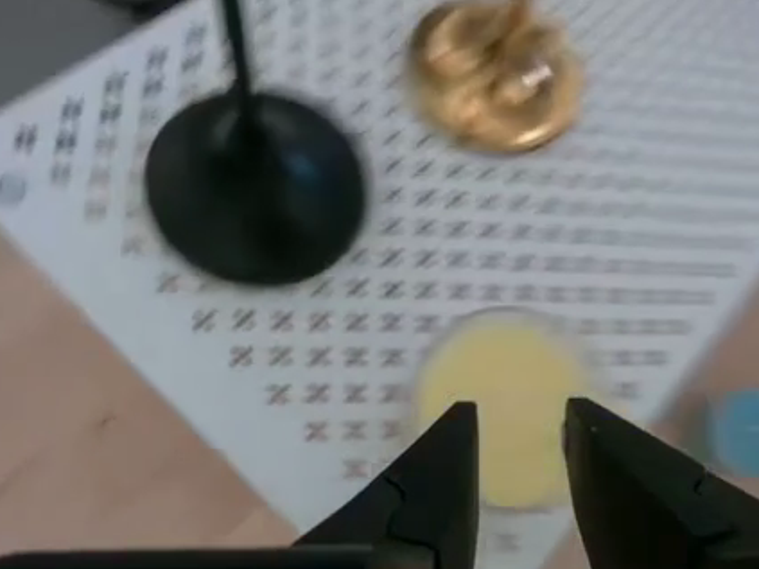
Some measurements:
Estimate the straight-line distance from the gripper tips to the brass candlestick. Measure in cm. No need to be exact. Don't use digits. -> fourteen centimetres
